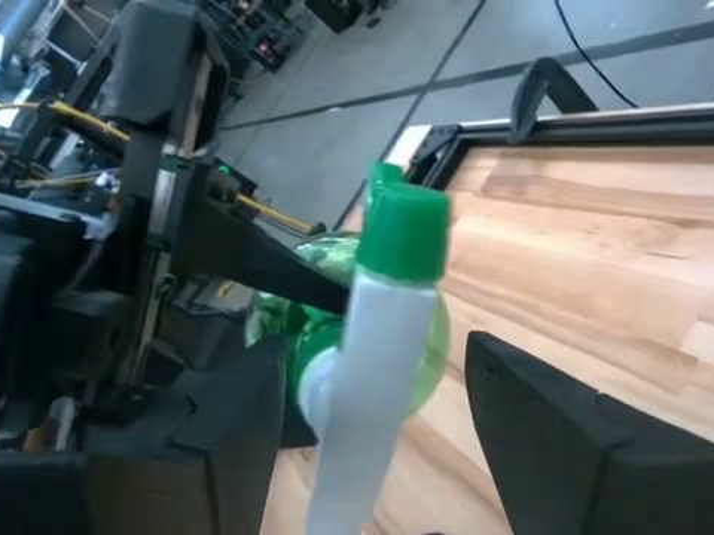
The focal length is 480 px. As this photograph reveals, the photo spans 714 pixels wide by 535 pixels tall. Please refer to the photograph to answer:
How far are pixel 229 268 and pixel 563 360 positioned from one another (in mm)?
303

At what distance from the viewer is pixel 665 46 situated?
166.9cm

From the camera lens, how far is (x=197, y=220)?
5.16 inches

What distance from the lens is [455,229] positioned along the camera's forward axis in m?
0.542

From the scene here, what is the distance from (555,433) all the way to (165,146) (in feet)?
0.392

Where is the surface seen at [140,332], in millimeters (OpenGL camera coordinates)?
(-67, -20, -146)

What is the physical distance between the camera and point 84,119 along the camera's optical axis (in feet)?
3.775

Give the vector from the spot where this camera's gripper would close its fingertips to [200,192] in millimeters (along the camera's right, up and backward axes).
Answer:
(-48, 40, -21)

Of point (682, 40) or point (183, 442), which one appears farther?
point (682, 40)

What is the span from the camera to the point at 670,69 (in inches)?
63.14

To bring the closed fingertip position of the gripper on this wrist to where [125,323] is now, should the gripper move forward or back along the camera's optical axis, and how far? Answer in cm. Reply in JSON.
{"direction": "forward", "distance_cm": 2.8}

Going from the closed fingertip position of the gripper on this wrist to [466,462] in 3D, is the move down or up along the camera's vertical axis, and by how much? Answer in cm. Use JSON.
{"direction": "down", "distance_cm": 13.4}

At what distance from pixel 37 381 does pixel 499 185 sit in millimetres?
484

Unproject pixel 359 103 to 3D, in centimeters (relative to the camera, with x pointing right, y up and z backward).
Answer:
(1.2, 124.5, -366.4)

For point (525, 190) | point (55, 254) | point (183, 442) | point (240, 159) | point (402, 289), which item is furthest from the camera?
point (240, 159)

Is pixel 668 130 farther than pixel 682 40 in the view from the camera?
No

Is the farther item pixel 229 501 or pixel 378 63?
pixel 378 63

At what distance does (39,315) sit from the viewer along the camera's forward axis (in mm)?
117

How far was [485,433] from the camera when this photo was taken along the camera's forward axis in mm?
96

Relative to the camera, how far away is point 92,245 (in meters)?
0.130

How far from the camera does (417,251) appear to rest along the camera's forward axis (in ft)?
0.268

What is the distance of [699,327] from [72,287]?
1.131ft

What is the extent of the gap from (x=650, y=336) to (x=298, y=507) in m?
0.369

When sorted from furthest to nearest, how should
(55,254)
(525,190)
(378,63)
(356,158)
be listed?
(378,63)
(356,158)
(525,190)
(55,254)

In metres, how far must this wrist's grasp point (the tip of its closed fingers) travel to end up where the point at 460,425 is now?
0.322

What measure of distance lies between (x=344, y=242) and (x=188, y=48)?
0.074 metres

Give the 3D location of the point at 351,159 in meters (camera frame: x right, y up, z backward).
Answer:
(-0.039, 0.714, -3.203)
